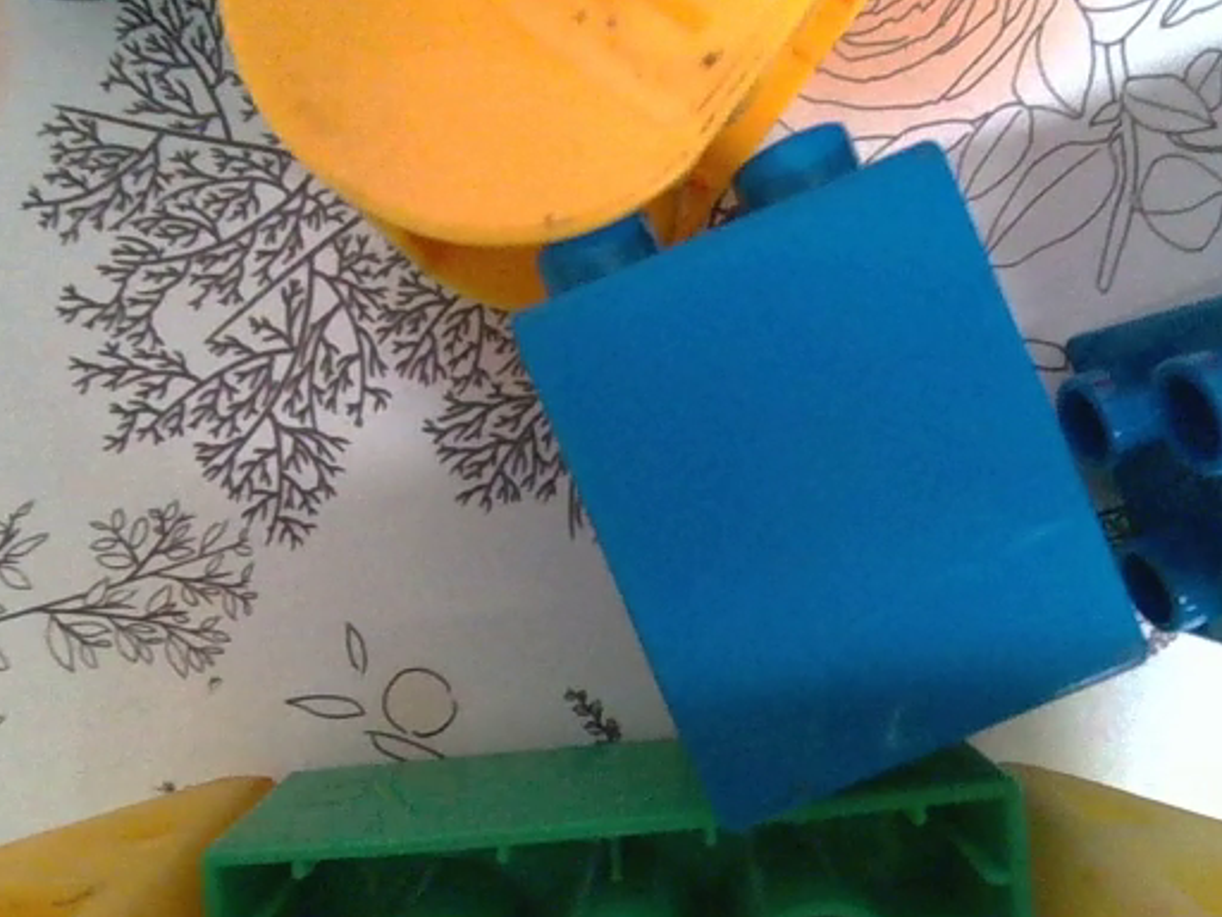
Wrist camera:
**Which way do you tap the green lego at column 557, row 899, left or right in this view, to close the gap between it and the blue lego at column 831, row 488?**
right

**A horizontal scan of the image sees the blue lego at column 831, row 488 before the green lego at column 557, row 899. At which edge, right or left, does the scan finish?**
left

**If you read the image row by row starting at the top edge, which of the green lego at column 557, row 899 or the blue lego at column 831, row 488 comes up first?**
the blue lego

